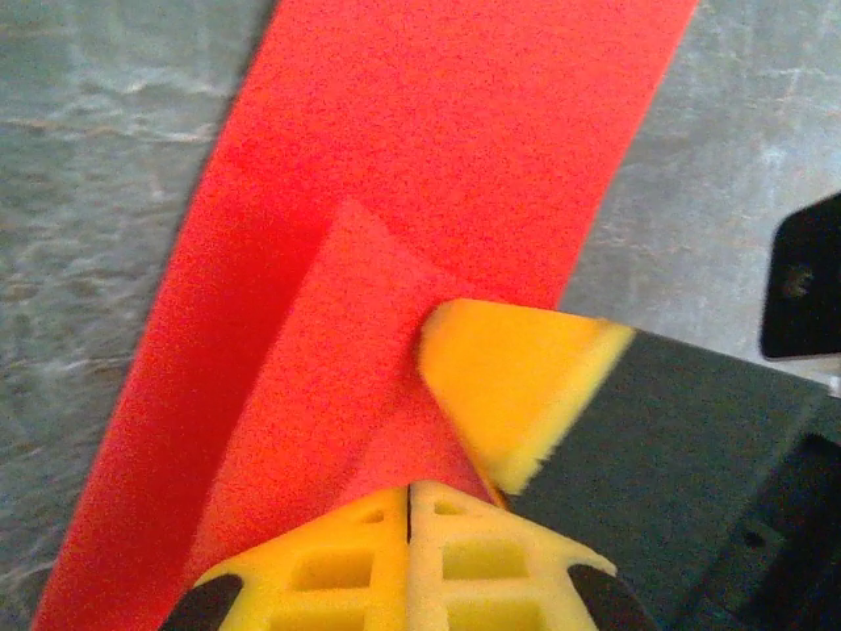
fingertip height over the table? Approx. 0.8 inches.
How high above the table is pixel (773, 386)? Approx. 2.3 inches.
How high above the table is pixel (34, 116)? Approx. 0.0 inches.
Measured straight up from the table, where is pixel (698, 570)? Approx. 2.4 inches.
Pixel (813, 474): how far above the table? Approx. 2.6 inches.
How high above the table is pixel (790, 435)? Approx. 2.5 inches.
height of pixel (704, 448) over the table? Approx. 2.2 inches.
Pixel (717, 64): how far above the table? Approx. 0.0 inches.
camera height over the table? Approx. 3.0 inches.
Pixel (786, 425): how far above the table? Approx. 2.5 inches.
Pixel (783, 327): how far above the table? Approx. 1.7 inches.
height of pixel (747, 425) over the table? Approx. 2.3 inches.
